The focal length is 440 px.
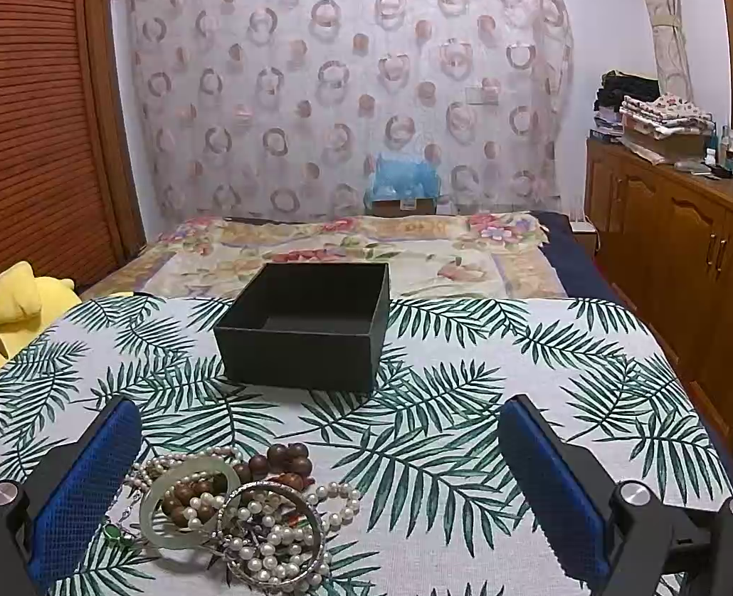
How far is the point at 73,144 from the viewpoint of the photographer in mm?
1100

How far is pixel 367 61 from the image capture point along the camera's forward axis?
76.04 inches

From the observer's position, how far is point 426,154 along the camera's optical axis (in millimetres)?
2125

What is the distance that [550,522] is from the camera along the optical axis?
8.1 centimetres

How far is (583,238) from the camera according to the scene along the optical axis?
2.070 metres

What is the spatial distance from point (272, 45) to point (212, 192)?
0.871m

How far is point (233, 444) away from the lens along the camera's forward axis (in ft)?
0.982

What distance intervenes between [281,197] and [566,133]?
1.561 metres

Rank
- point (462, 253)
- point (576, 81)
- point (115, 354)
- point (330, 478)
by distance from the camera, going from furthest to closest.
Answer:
1. point (576, 81)
2. point (462, 253)
3. point (115, 354)
4. point (330, 478)

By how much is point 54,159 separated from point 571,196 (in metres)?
2.330

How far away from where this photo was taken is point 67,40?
3.187 ft

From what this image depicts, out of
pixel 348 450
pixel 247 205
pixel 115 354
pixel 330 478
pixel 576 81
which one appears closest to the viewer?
pixel 330 478

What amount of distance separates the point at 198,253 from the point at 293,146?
1.000m

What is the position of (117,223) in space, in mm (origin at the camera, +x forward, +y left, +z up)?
(1386, 896, 264)

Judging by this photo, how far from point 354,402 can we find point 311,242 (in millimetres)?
1163

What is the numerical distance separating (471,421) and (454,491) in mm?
66

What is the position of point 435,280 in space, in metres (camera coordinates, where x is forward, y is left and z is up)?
(1.152, -0.182, 0.044)

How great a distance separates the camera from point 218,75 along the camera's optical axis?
1965mm

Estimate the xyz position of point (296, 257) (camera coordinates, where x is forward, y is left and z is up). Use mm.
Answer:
(1366, 220, 127)

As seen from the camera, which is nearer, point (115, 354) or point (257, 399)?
point (257, 399)

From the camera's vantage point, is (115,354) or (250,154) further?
(250,154)

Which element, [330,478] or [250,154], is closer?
[330,478]

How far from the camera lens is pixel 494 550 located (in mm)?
214
